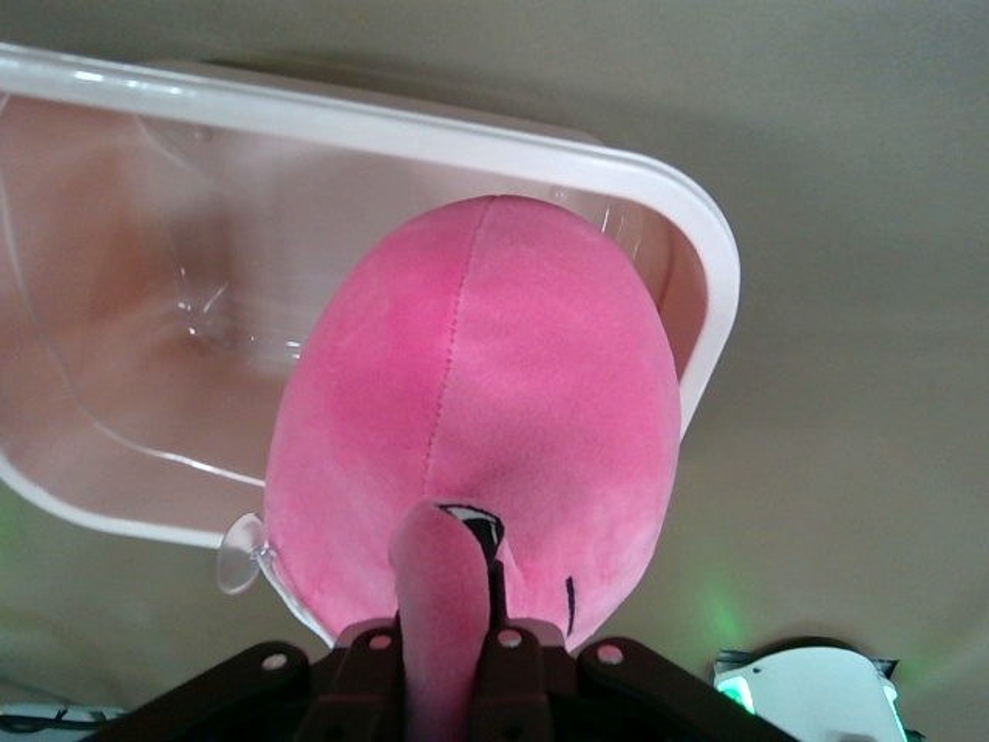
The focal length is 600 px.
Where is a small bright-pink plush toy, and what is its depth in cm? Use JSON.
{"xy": [482, 385], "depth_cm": 17.2}
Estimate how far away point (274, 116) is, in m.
0.19
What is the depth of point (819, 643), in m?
0.61
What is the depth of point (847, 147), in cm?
32.9
